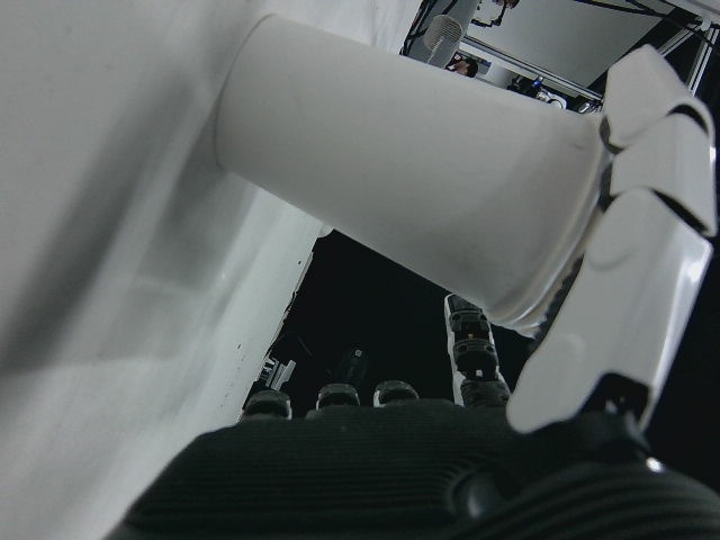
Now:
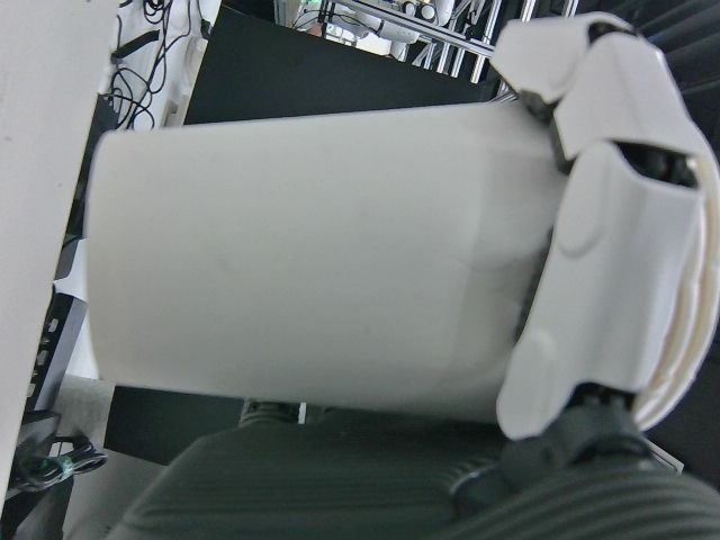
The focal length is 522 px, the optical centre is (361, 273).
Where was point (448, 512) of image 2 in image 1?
on the gripper
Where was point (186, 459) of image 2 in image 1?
on the gripper
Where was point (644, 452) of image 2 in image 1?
on the gripper
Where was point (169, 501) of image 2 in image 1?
on the gripper
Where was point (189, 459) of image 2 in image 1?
on the gripper
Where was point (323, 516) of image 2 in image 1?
on the gripper
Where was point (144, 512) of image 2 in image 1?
on the gripper
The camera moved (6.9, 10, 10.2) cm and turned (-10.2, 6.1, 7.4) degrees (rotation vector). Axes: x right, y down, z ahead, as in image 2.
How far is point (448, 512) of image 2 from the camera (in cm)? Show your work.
Same point in image 1: it moves with the camera, so can't triangulate
Depth ≈ 7.4 cm
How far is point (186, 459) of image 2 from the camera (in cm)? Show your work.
Same point in image 1: it moves with the camera, so can't triangulate
Depth ≈ 8.3 cm
